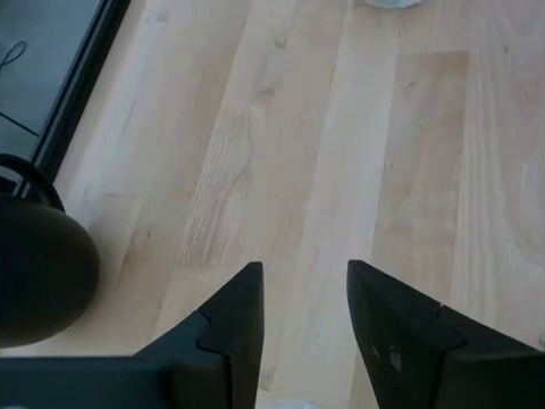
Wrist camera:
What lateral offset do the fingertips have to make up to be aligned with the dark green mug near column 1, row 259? 164mm to the left
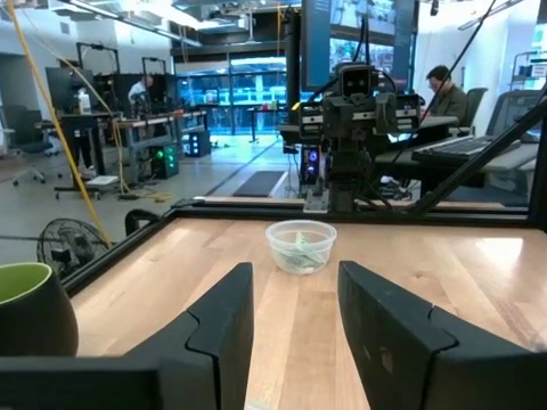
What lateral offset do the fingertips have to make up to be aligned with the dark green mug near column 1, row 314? 209mm to the left
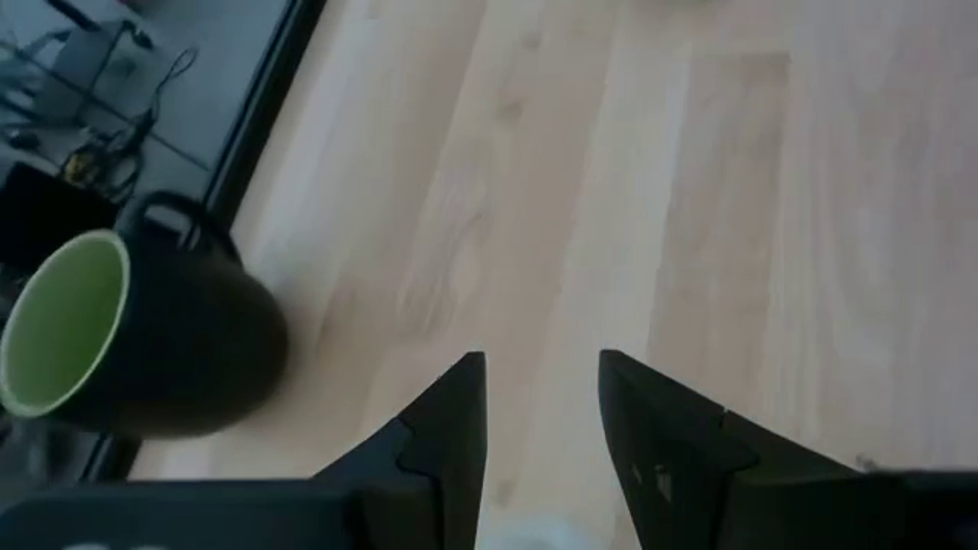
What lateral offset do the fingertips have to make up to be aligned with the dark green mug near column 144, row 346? 161mm to the left
